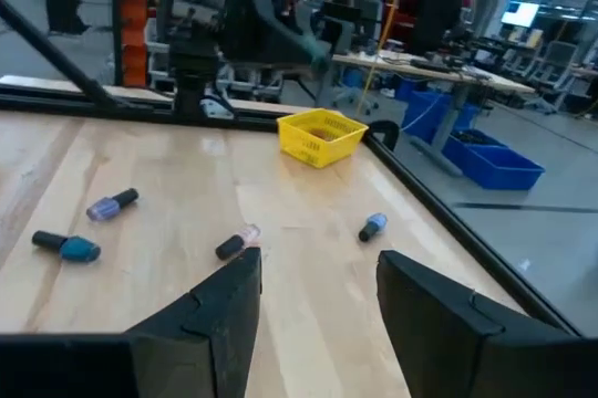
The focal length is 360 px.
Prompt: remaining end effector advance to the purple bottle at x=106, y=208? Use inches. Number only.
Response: 10.7

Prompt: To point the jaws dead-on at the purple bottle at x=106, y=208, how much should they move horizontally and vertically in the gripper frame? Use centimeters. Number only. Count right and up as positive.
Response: -20.5, -9.0

